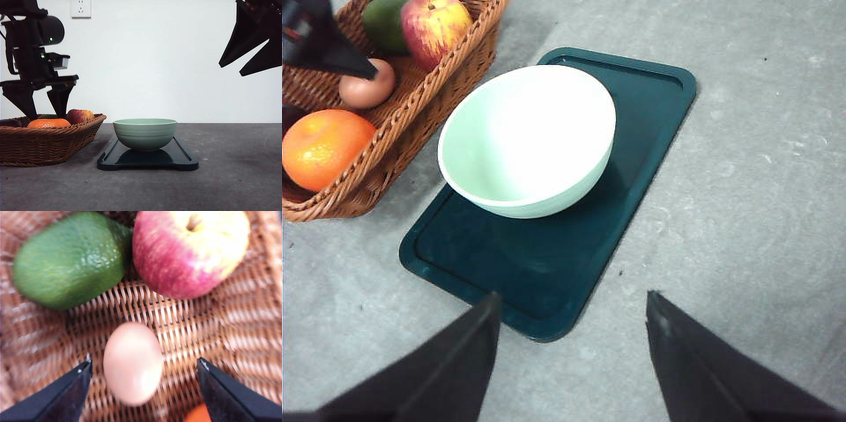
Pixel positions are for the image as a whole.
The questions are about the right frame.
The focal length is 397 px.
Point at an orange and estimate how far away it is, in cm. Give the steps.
Pixel: (322, 148)
Edge pixels: (289, 178), (352, 111)
Apparent size = sqrt((352 - 289)^2 + (178 - 111)^2) = 92 px
Real size ≈ 7.5 cm
Distance = focal length * real size / apparent size = 397 * 7.5 / 92 = 32.4 cm
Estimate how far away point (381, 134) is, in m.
0.316
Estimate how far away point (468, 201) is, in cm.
34.4
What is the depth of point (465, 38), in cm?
36.3
